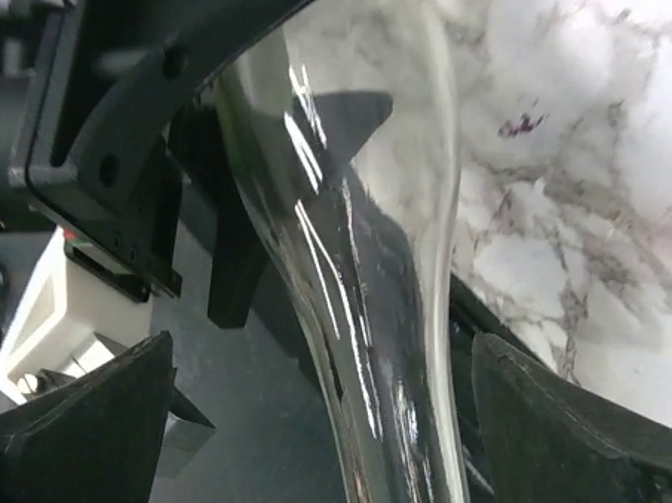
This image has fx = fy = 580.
how much further back is the point at (502, 217) compared to the point at (562, 457)
=> 25 cm.
how much further back is the point at (607, 94) compared to the point at (147, 266)
=> 9 cm.
What depth does the camera see the point at (671, 318) at?
=> 28 cm.
Report the depth value at the point at (641, 155).
=> 28 cm.
